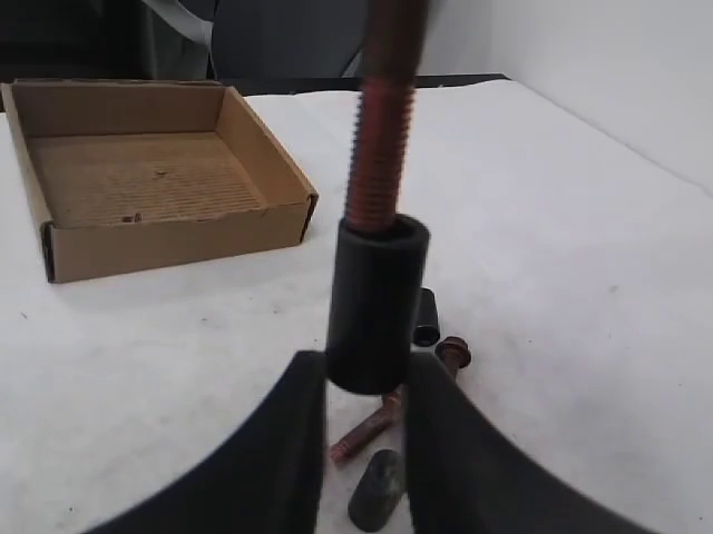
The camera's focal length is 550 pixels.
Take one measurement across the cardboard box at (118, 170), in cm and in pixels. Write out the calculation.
Physical span ~ 15.6 cm
Endpoints: (26, 185), (280, 145)
Span in pixels = sqrt((280 - 26)**2 + (185 - 145)**2) = 257 px
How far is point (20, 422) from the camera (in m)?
0.23
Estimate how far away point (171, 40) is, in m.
1.61
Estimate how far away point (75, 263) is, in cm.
28.1
